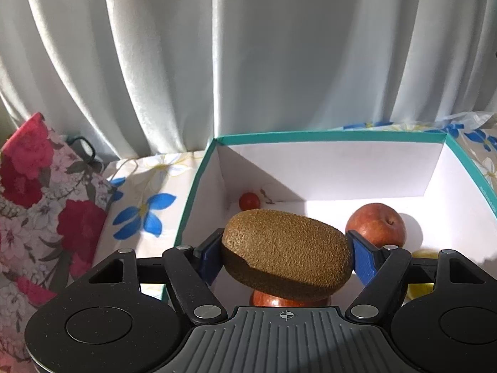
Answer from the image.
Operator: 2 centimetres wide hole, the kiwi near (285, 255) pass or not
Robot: Nope.
